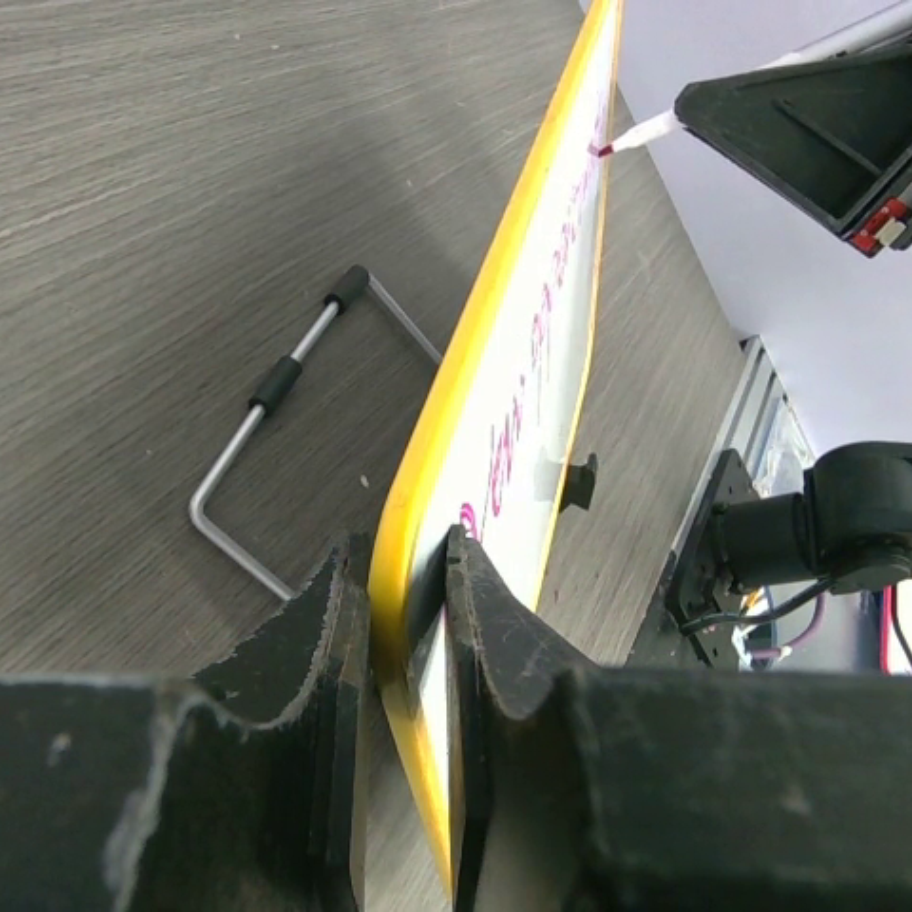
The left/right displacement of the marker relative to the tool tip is 16.6 centimetres to the right.
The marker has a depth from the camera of 27.2 centimetres.
